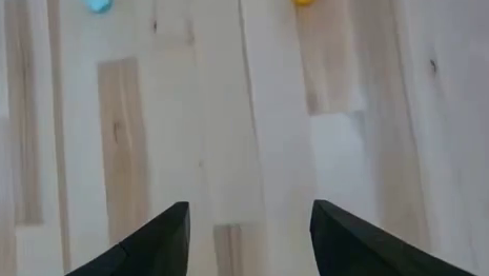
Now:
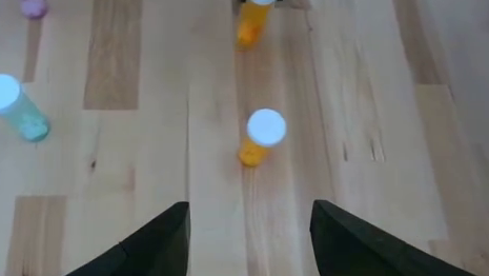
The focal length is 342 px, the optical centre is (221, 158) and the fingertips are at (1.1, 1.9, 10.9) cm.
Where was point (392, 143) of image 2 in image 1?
out of view
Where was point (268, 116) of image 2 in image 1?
out of view
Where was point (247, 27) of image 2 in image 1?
out of view
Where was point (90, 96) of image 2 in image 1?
out of view
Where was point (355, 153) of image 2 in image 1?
out of view
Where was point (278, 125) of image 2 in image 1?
out of view
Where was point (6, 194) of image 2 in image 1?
[88, 61]
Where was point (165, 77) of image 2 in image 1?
out of view
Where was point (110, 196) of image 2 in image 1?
[175, 51]
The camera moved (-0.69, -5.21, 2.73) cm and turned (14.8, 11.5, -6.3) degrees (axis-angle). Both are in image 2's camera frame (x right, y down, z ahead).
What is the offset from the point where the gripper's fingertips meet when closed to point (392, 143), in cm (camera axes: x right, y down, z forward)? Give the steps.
Match in image 1: out of view, so can't triangulate
Estimated depth ~ 30.9 cm
Right of the camera ~ 15.6 cm
Down from the camera ~ -1.3 cm
From the fingertips = (right, down, depth) - fingertips = (15.6, -1.3, 30.9) - (1.1, 1.9, 10.9) = (14.5, -3.2, 20.0) cm
Would closing now pinch that exact spot? no
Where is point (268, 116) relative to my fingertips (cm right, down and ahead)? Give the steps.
Match in image 1: out of view, so can't triangulate
Estimated depth ~ 23.7 cm
Right of the camera = (x - centre x) * depth / focal length = (268 - 221) * 23.7 / 342 = 3.3 cm
Down from the camera = (y - centre y) * depth / focal length = (116 - 158) * 23.7 / 342 = -2.9 cm
From the fingertips = (right, down, depth) - fingertips = (3.3, -2.9, 23.7) - (1.1, 1.9, 10.9) = (2.2, -4.8, 12.8) cm
Would closing now pinch that exact spot? no
